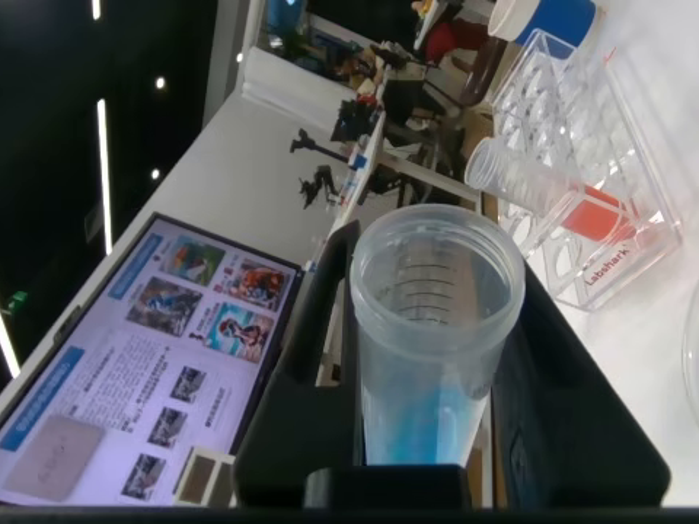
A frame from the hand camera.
How much distance separates the camera from pixel [8, 371]?
Answer:
3.77 meters.
what is distance of pixel [112, 182] to the camera
Answer:
4.34 meters.
How far does pixel [50, 482] lie from the point of view of this shot?
Answer:
2.24 meters.
Can you measure pixel [112, 182] to pixel [637, 150]?
Answer:
4.69 meters.
Tell me: pixel [637, 150] or pixel [120, 101], which is nearer the camera?
Answer:
Pixel [637, 150].
What's the depth to pixel [109, 207]?
Answer:
4.40 meters.
Give me the depth of pixel [357, 188].
Answer:
2.46 meters.
Calculate the distance from pixel [357, 188] to pixel [50, 482].
Answer:
2.01 meters.
